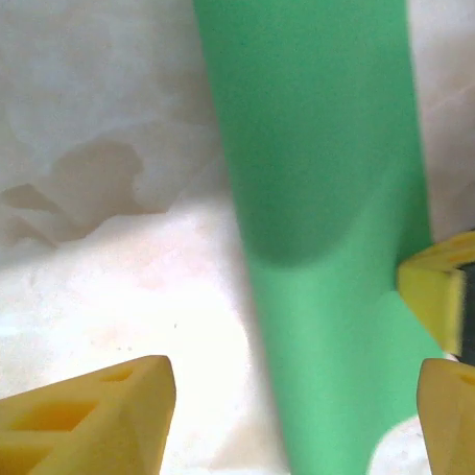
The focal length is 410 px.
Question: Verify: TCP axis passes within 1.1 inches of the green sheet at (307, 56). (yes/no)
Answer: No

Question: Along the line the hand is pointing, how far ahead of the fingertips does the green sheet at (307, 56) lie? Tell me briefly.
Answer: I'd say 3.1 inches.

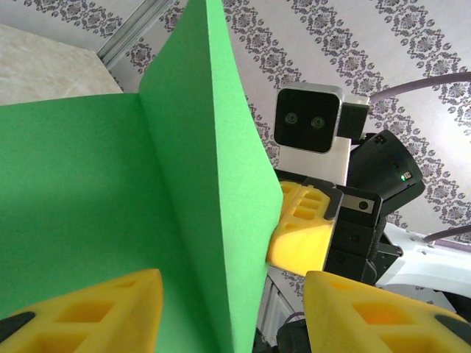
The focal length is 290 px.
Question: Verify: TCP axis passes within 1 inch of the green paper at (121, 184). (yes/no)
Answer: No

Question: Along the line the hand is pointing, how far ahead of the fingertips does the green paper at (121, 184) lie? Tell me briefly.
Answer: I'd say 1.6 inches.

